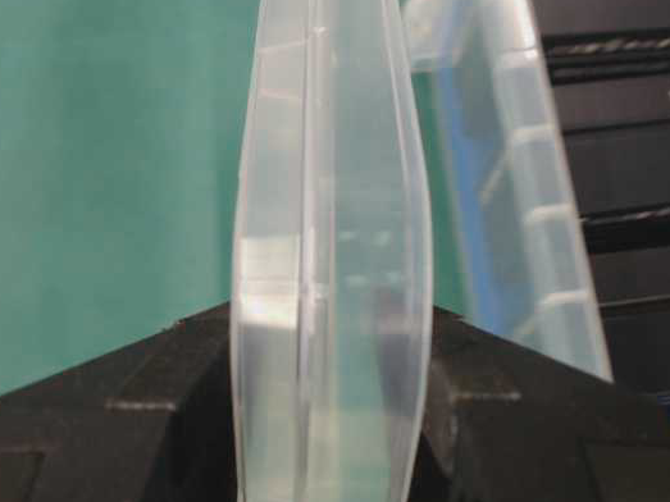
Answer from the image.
[request] Report the depth value at the surface at column 605, row 160. Use cm. Number only.
[reply] 33
[request] Assess if the surface at column 8, row 245 is at a larger distance from the camera than the surface at column 621, row 224. Answer yes or no.
[reply] Yes
[request] In terms of distance to the camera, which is greater: the surface at column 661, row 347 or the surface at column 179, row 258?
[reply] surface at column 179, row 258
[request] In this picture, how far from the camera is the surface at column 80, row 220 in cm? Number only.
[reply] 45
[request] How far does the surface at column 14, row 242 lie from the point of view of this shot in cm? Number only.
[reply] 44
